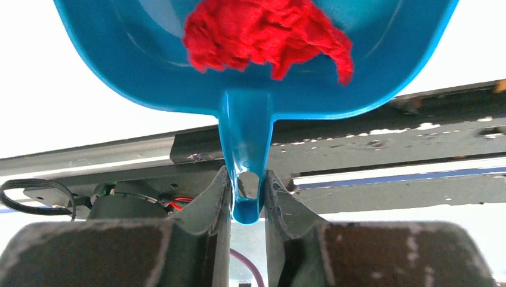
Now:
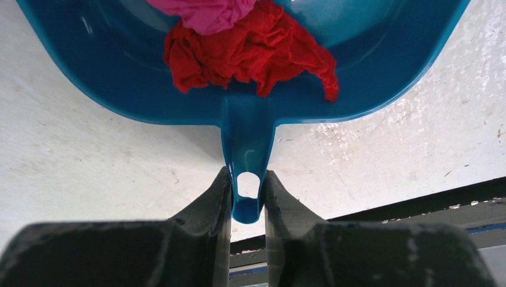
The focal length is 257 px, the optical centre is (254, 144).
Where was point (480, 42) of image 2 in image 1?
out of view
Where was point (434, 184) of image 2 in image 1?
out of view
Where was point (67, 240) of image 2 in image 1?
on the gripper
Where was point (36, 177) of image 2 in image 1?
out of view
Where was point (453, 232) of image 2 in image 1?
on the gripper
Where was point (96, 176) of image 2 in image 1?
out of view
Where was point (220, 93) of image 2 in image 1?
moved
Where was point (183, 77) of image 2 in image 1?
moved
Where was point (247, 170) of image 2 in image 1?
moved
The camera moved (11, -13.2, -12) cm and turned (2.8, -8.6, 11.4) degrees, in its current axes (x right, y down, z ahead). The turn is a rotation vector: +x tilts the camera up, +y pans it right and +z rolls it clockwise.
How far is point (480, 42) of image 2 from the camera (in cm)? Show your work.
In image 1: out of view, so can't triangulate
Depth by eye ≈ 10.0 cm
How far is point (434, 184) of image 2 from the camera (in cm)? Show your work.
In image 1: out of view, so can't triangulate
Depth by eye ≈ 18.2 cm
